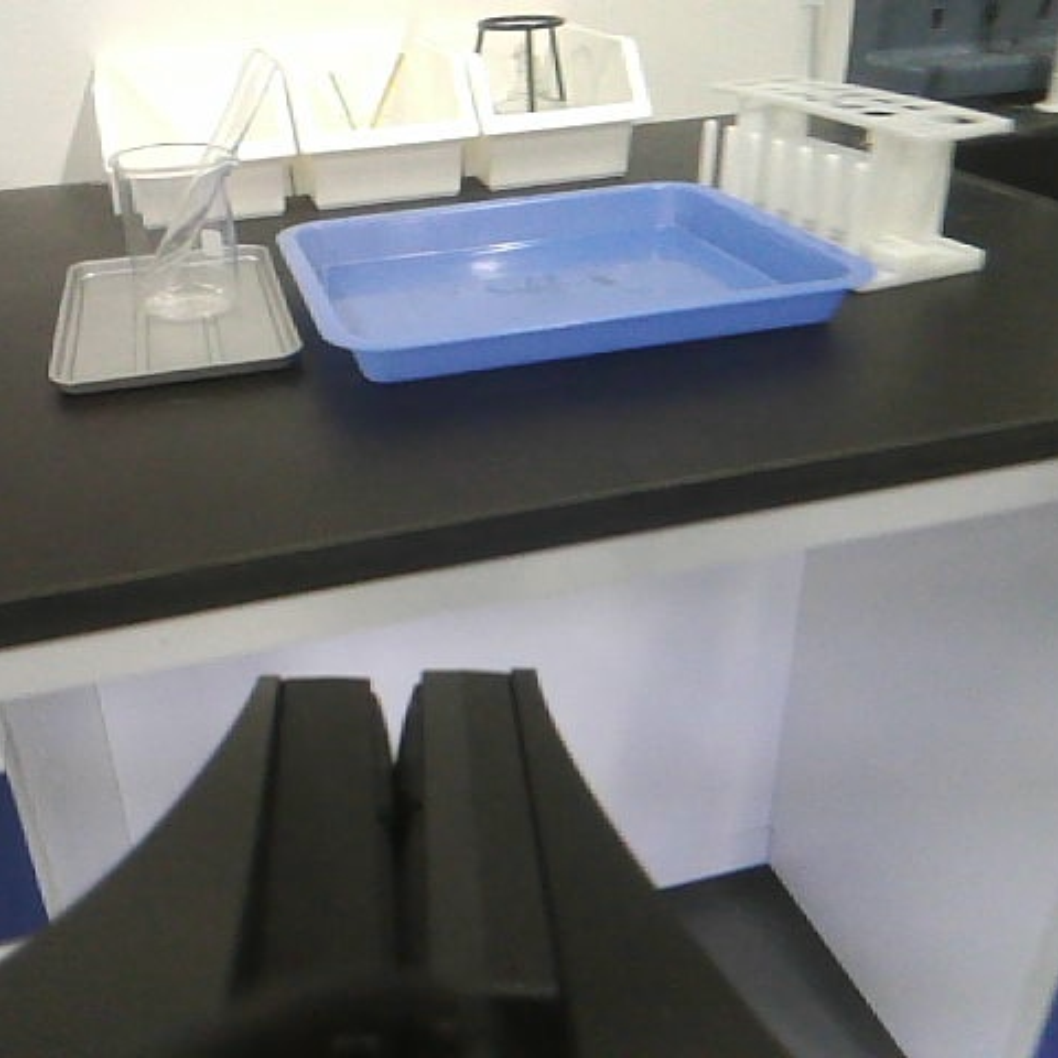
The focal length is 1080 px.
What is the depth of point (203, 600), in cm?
46.8
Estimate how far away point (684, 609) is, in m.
1.049
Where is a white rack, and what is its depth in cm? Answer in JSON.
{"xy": [871, 197], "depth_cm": 71.7}
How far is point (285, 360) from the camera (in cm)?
63.9
